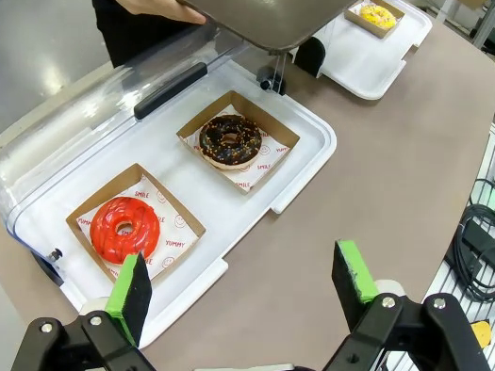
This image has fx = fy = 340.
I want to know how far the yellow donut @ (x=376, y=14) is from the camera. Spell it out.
Seventy-three centimetres.

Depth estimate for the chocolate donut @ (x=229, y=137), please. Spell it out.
Fifty-one centimetres.

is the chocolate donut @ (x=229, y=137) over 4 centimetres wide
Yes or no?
Yes.

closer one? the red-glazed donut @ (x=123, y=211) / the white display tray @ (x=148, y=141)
The red-glazed donut.

